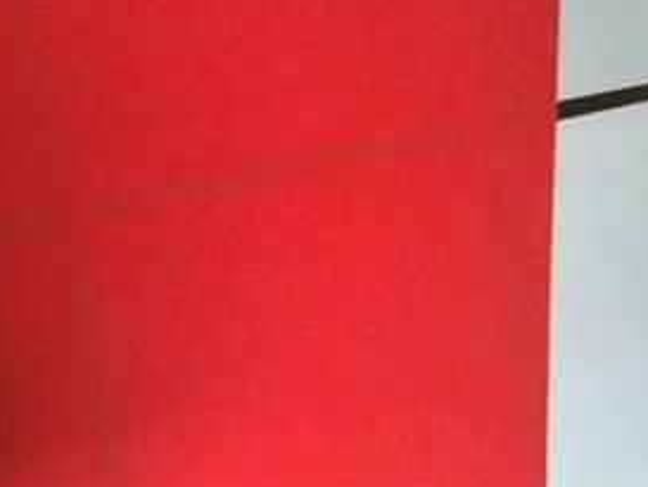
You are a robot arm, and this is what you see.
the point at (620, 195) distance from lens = 0.228 meters
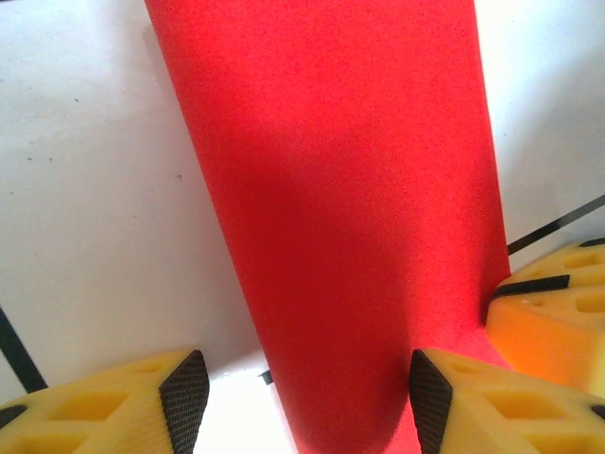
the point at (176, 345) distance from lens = 0.091 meters
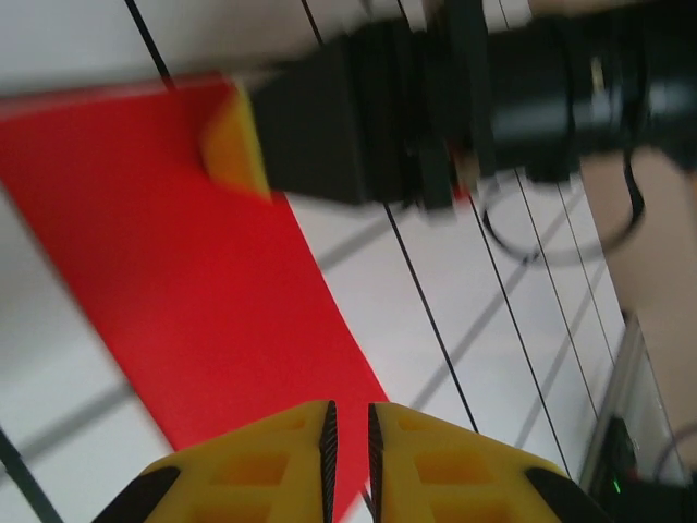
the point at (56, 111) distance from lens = 0.140 meters
